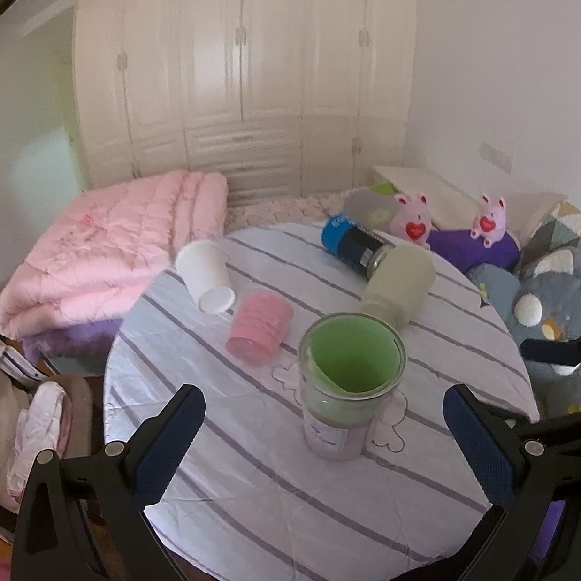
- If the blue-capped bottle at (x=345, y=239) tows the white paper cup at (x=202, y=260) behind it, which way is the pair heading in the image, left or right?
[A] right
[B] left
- A
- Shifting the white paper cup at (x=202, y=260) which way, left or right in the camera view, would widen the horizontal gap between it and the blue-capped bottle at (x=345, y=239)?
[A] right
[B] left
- B
